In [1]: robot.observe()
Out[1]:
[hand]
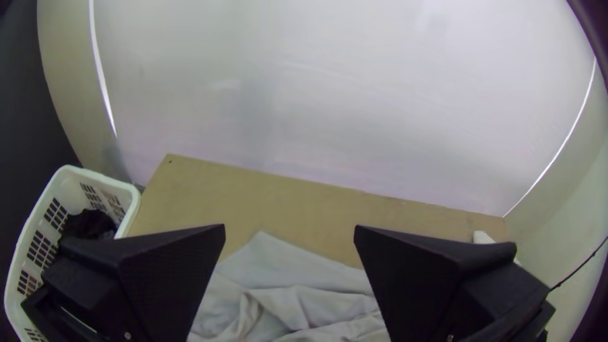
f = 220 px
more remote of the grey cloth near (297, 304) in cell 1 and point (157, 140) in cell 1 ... point (157, 140) in cell 1
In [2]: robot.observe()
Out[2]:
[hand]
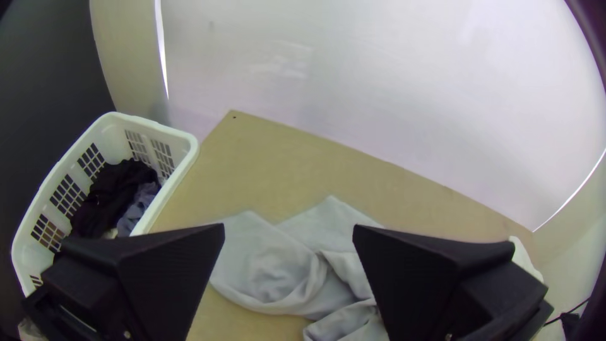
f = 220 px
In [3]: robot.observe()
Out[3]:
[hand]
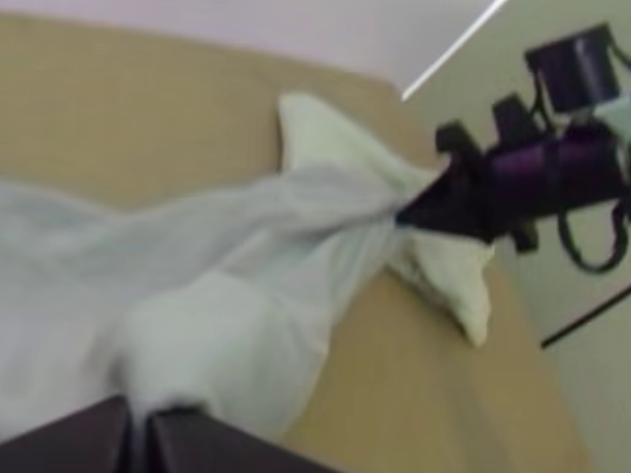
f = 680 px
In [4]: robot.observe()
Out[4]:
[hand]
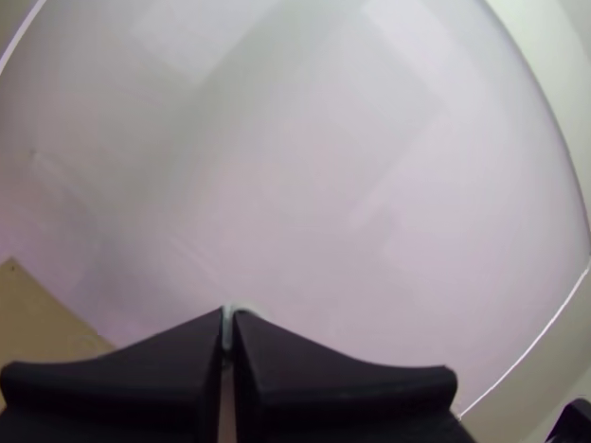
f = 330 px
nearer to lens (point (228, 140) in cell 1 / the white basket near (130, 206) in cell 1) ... the white basket near (130, 206) in cell 1
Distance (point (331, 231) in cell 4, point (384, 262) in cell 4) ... 16.0 cm
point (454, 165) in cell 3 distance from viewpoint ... 51.1 cm
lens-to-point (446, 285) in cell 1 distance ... 4.3 cm
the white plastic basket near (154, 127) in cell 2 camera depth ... 43.8 cm
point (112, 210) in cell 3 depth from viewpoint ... 50.5 cm
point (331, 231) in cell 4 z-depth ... 72.3 cm
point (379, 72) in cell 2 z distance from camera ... 44.5 cm
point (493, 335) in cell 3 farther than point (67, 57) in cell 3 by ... 23.7 cm
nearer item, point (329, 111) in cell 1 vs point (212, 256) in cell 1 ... point (212, 256) in cell 1
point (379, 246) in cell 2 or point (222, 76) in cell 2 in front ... point (379, 246) in cell 2
